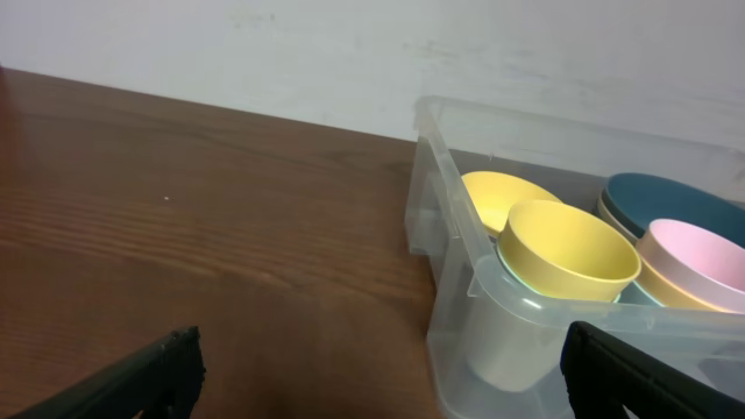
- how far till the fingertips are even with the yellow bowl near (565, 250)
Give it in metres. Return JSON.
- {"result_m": 0.134}
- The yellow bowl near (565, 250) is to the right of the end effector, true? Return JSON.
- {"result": true}
